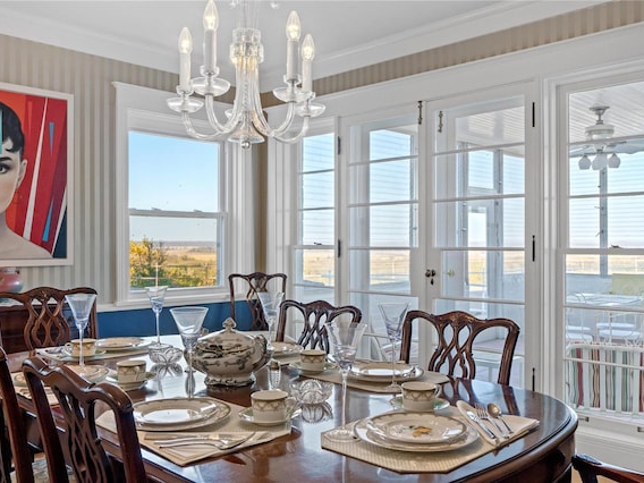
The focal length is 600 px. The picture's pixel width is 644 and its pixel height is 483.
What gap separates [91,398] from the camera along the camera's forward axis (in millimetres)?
1054

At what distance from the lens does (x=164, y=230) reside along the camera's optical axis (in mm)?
4383

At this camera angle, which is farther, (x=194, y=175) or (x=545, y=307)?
(x=194, y=175)

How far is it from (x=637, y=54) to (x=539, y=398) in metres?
2.04

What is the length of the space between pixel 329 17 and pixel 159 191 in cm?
175

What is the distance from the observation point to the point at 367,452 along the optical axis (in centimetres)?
128

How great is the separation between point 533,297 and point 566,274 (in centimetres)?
21

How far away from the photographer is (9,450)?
173 cm

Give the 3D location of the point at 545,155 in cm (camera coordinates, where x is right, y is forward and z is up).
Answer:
(123, 328, 47)

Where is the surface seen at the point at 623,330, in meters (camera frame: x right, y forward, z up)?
(1.55, 3.07, -0.46)

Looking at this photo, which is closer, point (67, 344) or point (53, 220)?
point (67, 344)

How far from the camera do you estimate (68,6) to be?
11.2 ft

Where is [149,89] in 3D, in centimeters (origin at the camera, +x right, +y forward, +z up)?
(-120, 416, 106)

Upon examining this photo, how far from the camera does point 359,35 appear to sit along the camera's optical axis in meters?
3.88

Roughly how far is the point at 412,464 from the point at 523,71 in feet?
8.90

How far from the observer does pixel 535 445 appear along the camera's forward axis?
1350 millimetres

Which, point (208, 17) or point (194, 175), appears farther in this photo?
point (194, 175)

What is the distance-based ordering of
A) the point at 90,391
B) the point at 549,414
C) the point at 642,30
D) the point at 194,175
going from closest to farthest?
the point at 90,391 → the point at 549,414 → the point at 642,30 → the point at 194,175

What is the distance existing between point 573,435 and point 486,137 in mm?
2369

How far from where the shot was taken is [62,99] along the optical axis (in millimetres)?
3752

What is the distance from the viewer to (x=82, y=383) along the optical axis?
1083 millimetres

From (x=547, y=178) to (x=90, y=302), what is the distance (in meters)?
2.43

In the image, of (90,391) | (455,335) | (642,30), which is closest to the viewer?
(90,391)
